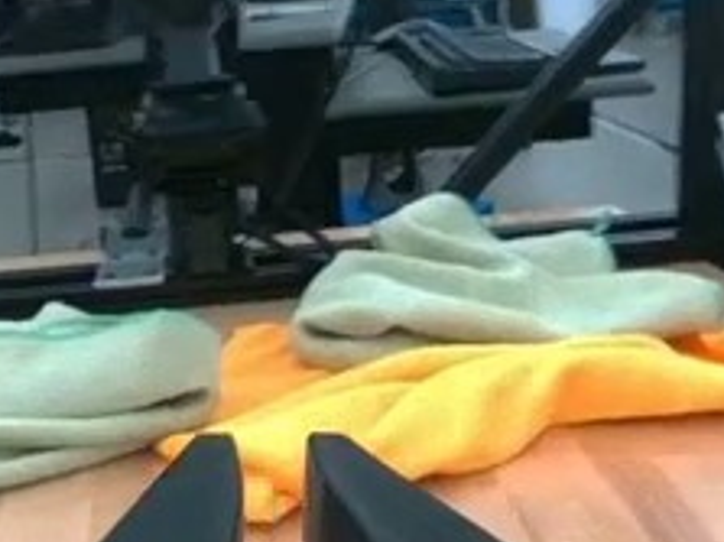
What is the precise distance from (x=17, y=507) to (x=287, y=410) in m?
0.14

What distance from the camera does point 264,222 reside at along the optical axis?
855 mm

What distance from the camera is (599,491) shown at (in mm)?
487

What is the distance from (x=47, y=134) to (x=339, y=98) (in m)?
0.37

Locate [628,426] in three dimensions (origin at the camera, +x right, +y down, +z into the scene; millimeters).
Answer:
(128, 78, 549)

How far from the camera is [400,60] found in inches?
55.49

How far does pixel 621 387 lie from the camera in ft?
1.81

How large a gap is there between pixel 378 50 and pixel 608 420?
1047 millimetres

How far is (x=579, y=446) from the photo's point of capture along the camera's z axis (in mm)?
532

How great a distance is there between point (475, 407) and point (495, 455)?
0.086 ft

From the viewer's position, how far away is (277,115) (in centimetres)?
116.4

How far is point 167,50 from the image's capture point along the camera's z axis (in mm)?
710

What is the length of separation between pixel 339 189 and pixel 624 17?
0.45 metres

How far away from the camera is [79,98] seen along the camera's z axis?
3.886 feet

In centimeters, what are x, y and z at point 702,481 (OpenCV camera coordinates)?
(14.6, 9.3, 49.0)

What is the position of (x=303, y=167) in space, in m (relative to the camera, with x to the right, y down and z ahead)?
(-0.068, -0.113, 1.160)

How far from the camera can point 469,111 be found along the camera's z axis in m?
1.15
